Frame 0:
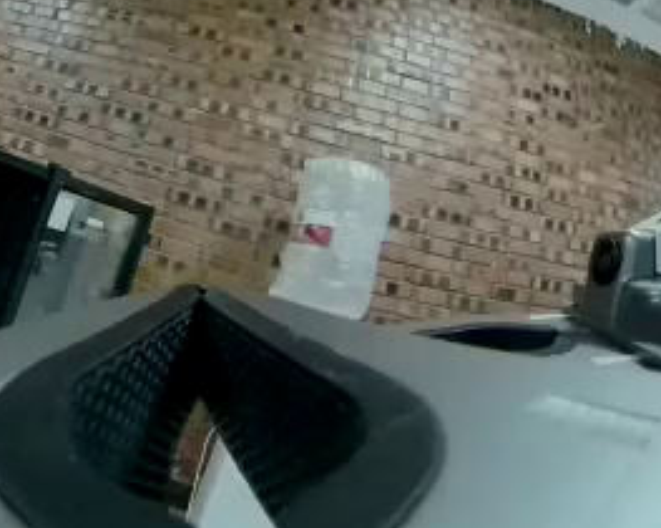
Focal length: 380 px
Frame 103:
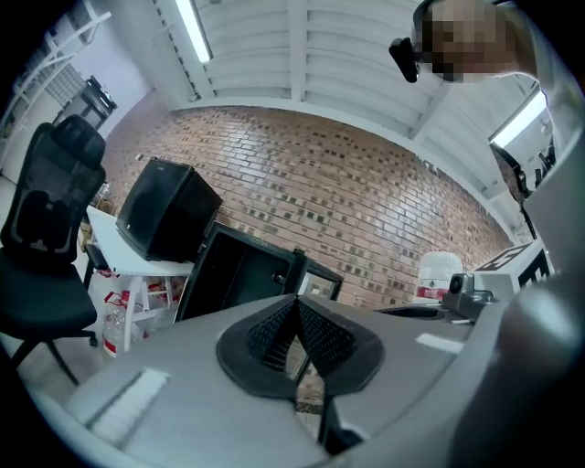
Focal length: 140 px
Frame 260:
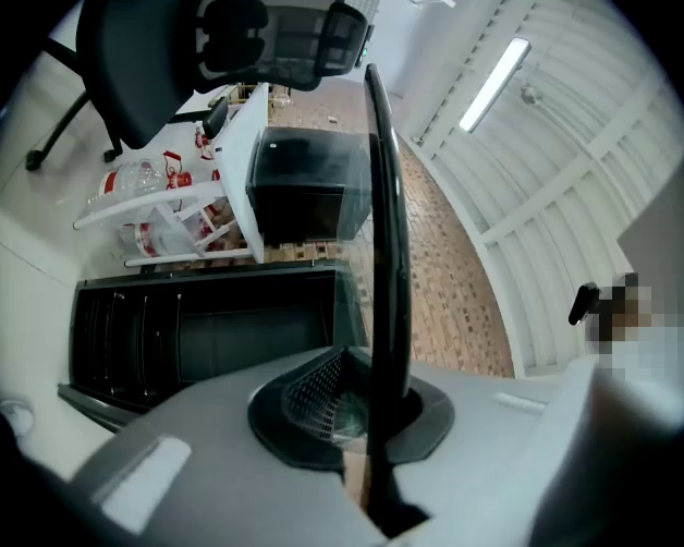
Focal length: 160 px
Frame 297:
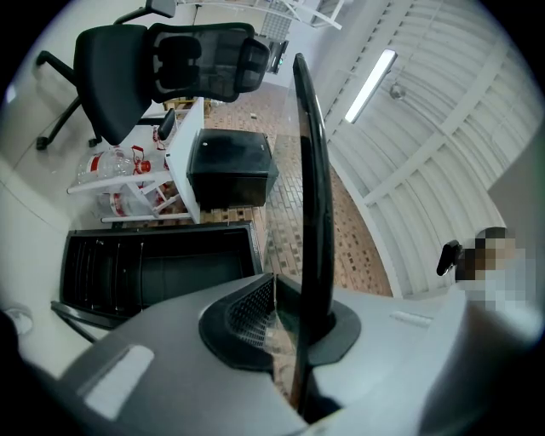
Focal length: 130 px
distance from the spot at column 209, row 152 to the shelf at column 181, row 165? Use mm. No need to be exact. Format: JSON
{"estimate_mm": 188}
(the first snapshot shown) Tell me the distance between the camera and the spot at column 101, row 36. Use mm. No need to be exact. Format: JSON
{"estimate_mm": 1089}
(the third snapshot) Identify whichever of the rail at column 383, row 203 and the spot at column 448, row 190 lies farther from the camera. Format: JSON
{"estimate": "spot at column 448, row 190"}
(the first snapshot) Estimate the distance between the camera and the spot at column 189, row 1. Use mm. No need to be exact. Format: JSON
{"estimate_mm": 1171}
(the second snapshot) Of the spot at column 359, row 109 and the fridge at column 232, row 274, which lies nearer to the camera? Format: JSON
{"estimate": "fridge at column 232, row 274"}
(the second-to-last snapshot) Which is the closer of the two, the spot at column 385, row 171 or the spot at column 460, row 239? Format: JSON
{"estimate": "spot at column 385, row 171"}
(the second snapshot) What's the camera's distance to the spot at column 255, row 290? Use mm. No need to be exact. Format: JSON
{"estimate_mm": 702}
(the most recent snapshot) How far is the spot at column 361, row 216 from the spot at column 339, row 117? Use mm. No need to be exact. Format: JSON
{"estimate_mm": 1852}
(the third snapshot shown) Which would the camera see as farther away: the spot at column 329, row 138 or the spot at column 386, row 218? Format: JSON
{"estimate": "spot at column 329, row 138"}
